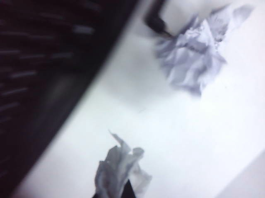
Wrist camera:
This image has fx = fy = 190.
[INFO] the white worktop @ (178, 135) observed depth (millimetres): 193
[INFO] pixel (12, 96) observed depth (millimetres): 168
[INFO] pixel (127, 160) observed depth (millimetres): 93
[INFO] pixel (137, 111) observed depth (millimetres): 189
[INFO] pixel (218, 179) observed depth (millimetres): 203
